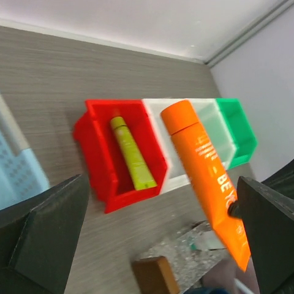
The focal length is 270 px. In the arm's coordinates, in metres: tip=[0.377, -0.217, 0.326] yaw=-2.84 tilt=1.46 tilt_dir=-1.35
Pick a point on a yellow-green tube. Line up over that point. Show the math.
Yellow-green tube: at (132, 153)
Spot straight below the gripper: (22, 257)
Gap right in the image: about 0.128 m
Gap up in the image: about 0.187 m
Image right, in the arm's axes = (cos(yaw), sin(yaw)) = (cos(-2.84), sin(-2.84)) = (-0.955, -0.297)
Image up, in the arm's axes = (-sin(yaw), cos(yaw)) = (0.297, -0.955)
Move = gap right * image right + gap up * image up = 0.128 * (-0.955, -0.297) + 0.187 * (0.297, -0.955) = (-0.067, -0.217) m
New position = tip + move = (0.377, -0.217) + (-0.067, -0.217) = (0.310, -0.434) m
Length of the move = sqrt((-0.067)^2 + (-0.217)^2) = 0.227 m
Lined up before the move (within 0.02 m)? 0.227 >= 0.02, so no
